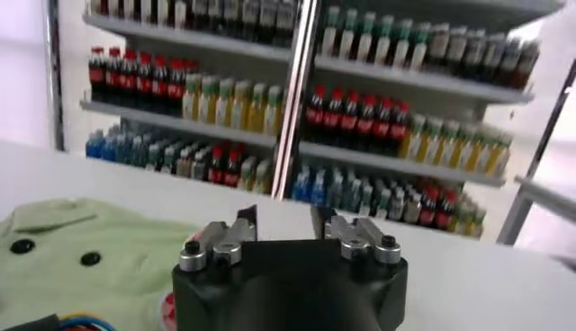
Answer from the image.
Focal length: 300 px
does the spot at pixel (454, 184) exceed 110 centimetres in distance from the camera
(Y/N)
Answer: Y
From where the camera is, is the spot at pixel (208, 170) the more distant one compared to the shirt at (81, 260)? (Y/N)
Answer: Y
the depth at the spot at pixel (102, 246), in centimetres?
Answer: It's 25.4 centimetres away.
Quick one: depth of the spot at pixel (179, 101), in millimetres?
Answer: I'd say 1294 millimetres.
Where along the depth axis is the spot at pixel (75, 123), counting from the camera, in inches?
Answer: It's 82.1 inches away.
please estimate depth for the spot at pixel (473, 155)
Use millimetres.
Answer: Roughly 1232 millimetres from the viewpoint.
